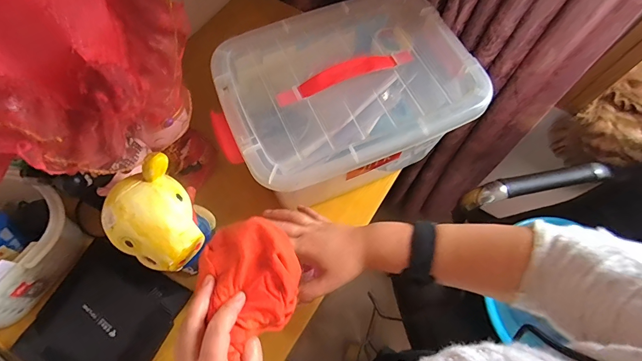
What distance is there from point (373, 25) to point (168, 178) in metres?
0.378

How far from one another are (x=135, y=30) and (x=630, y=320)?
0.444 meters

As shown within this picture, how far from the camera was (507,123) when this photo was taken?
809 mm

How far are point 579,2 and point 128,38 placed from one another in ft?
1.973

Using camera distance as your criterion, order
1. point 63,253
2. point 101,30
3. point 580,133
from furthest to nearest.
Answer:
point 580,133 → point 63,253 → point 101,30

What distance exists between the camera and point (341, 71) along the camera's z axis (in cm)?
47.9

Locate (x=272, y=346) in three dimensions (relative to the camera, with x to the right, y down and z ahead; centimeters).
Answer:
(-6.8, 22.9, 49.5)

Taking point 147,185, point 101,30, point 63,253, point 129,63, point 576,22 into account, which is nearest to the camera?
point 101,30

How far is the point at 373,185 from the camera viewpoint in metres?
0.611

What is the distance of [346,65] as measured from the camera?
0.483 m

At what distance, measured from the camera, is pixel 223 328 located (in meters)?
0.311

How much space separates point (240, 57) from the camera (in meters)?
0.510

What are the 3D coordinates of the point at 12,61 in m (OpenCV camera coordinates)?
(-0.239, -0.092, 0.262)

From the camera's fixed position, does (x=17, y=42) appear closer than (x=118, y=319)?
Yes

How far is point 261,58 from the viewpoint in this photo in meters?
0.517

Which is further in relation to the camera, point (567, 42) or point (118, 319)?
point (567, 42)

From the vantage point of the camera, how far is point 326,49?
1.757 feet

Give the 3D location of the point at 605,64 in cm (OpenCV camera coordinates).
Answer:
(59.5, -24.3, 76.9)

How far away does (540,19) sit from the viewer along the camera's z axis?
551 millimetres

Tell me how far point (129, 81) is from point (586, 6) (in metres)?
0.623

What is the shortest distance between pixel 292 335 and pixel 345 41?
439mm

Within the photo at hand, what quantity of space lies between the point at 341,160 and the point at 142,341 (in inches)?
14.11

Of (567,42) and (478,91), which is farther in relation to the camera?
(567,42)
